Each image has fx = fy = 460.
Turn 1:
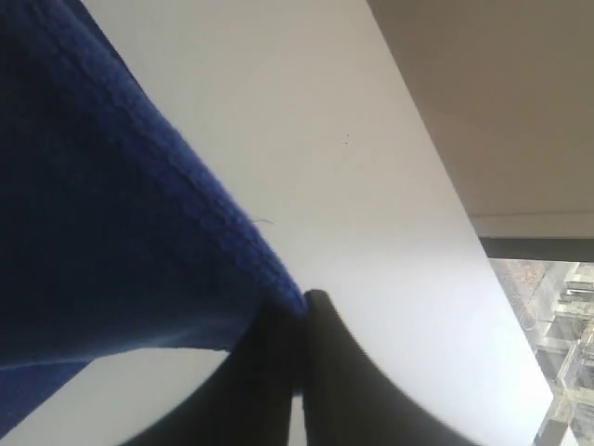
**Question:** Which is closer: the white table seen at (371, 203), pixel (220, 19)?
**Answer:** pixel (220, 19)

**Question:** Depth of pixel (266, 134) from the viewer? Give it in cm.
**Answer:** 33.3

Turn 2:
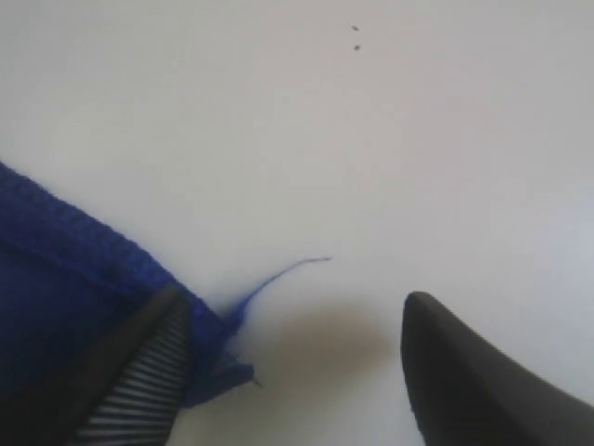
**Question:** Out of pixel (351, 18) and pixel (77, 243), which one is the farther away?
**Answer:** pixel (351, 18)

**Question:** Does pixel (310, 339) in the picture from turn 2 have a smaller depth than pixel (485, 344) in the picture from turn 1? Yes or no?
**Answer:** yes

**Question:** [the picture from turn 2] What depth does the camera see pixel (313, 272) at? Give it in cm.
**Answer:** 13.5

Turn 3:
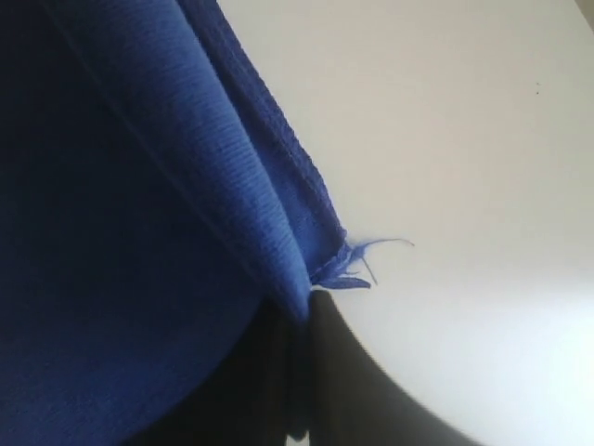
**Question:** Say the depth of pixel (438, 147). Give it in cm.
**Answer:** 23.1

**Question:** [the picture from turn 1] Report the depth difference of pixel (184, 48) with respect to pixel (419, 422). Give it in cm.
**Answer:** 23.7

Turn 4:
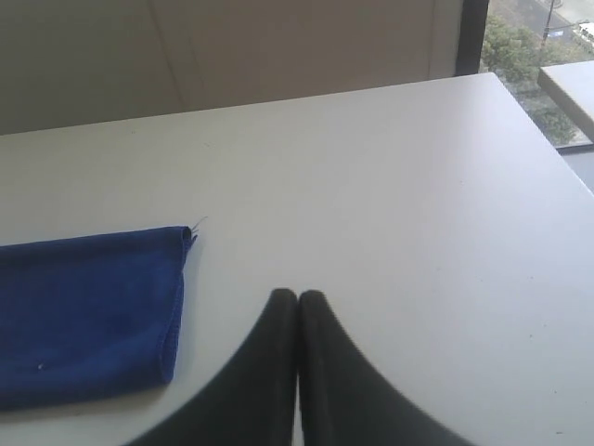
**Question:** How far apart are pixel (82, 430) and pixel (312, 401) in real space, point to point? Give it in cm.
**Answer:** 33.8

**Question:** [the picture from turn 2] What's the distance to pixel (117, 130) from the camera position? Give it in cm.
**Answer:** 14.2

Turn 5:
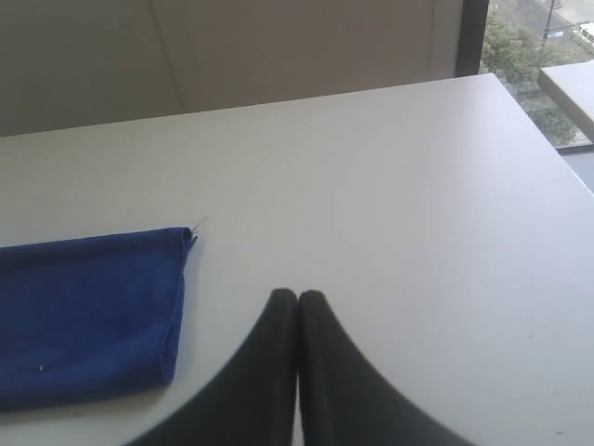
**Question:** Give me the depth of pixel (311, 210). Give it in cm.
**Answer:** 48.9

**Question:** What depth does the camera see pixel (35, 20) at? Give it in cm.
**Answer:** 71.5

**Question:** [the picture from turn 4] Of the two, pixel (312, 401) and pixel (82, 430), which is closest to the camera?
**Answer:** pixel (312, 401)

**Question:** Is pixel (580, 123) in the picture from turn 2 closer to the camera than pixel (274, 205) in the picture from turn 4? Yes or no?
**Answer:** yes

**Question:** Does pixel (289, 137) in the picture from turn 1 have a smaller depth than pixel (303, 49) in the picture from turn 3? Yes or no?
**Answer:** no

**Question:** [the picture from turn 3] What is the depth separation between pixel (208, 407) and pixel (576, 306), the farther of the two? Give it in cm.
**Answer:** 18.4

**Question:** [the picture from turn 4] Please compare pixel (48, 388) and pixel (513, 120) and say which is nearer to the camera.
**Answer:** pixel (48, 388)

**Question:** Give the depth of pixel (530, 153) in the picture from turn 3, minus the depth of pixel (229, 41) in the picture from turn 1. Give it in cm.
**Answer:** -5.9

